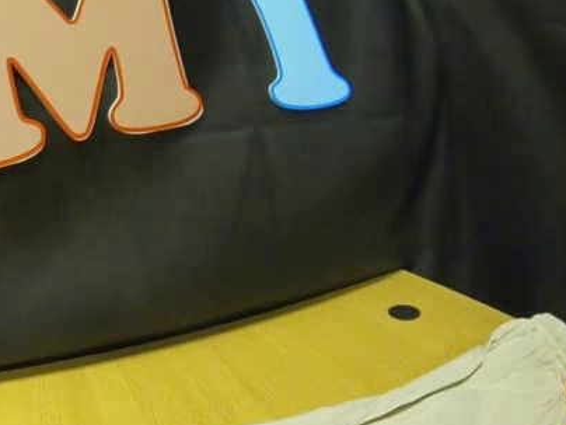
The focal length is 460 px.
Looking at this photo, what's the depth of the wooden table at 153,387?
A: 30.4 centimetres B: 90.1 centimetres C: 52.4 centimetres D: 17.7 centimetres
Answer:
C
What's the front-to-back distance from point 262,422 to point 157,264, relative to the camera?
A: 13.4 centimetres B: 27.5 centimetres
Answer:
A
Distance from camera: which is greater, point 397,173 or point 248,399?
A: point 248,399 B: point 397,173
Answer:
B
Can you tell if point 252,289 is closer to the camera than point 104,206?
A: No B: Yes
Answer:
A
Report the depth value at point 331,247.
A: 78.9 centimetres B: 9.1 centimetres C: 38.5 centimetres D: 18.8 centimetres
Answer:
A
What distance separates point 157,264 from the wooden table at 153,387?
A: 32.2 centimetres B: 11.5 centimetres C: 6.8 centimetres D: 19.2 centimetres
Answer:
D
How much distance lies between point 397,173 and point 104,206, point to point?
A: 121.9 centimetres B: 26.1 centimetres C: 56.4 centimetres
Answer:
C
